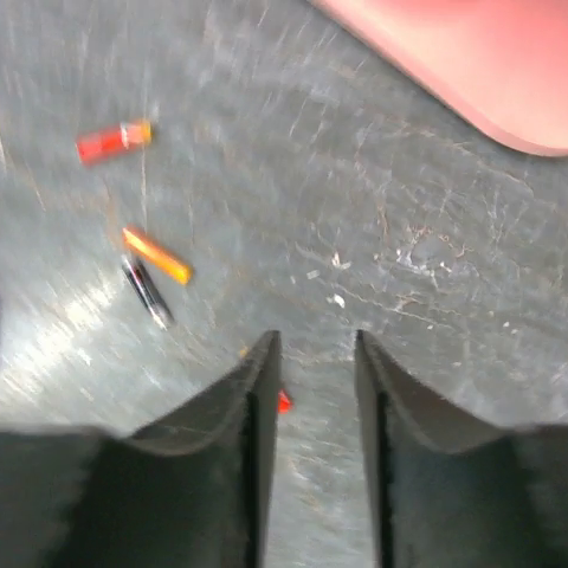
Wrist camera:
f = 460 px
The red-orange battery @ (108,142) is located 200 mm from the end effector's fingertips.
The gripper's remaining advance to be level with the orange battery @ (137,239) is 108 mm.
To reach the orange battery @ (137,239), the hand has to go left.
